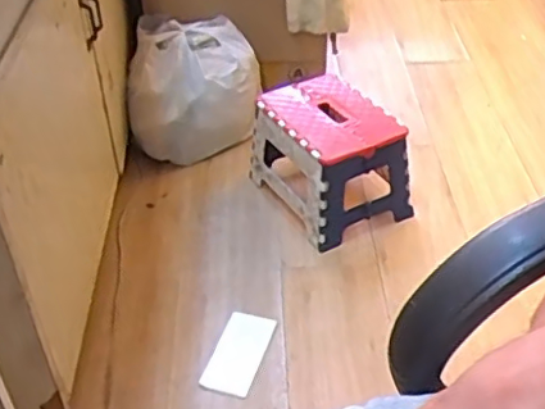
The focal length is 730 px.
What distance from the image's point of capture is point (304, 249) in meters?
1.423

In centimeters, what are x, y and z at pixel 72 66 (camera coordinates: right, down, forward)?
(-34.5, -23.9, 127.9)

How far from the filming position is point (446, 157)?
164.4 centimetres

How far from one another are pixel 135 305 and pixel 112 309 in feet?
0.137

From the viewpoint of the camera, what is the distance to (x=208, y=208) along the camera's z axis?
1.588 meters

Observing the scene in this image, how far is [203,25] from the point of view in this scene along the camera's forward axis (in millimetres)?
1687

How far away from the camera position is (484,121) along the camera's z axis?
1.761 metres

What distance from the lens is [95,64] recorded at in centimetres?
139.5

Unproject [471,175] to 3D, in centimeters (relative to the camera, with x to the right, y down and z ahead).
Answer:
(44.6, -6.6, 161.3)

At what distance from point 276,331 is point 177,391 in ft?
0.630

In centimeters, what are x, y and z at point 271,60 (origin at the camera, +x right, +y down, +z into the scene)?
(-0.3, -36.5, 185.5)

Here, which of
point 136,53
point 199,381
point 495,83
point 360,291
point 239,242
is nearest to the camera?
point 199,381

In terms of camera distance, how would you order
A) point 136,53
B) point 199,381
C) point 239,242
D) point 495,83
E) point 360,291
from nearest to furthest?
point 199,381 < point 360,291 < point 239,242 < point 136,53 < point 495,83

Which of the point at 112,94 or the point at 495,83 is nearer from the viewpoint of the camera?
the point at 112,94

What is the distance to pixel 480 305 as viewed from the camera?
46.9 centimetres

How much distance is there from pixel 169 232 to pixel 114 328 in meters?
0.274

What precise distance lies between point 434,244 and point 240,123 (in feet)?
1.821

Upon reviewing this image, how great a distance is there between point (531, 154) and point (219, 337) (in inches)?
34.74

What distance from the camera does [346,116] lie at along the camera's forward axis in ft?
4.769

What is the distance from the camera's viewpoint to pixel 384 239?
1.436m

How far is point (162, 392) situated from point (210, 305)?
203mm

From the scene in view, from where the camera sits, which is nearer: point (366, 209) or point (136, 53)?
point (366, 209)

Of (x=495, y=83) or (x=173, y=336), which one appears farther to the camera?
(x=495, y=83)
